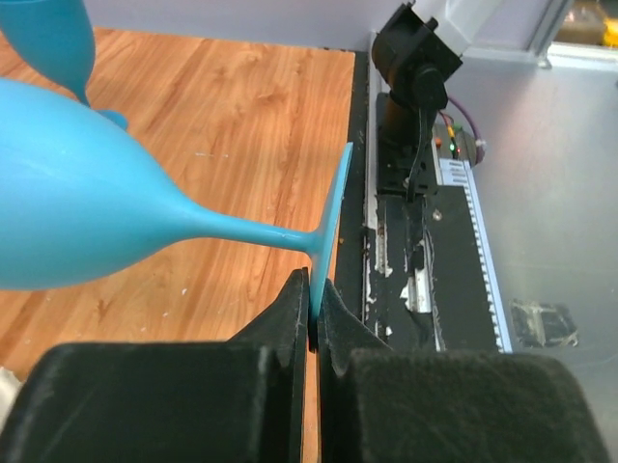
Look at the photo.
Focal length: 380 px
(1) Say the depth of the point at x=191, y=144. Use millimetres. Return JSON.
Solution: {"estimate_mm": 472}
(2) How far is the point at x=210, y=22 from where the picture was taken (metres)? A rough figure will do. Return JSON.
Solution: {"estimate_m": 0.69}
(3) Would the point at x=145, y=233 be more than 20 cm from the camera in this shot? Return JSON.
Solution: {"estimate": false}
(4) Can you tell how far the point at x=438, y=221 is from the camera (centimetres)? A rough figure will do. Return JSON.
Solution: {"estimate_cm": 41}
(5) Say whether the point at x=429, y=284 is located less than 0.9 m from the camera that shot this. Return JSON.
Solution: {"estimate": true}
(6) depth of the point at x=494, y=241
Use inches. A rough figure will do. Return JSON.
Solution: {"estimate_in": 16}
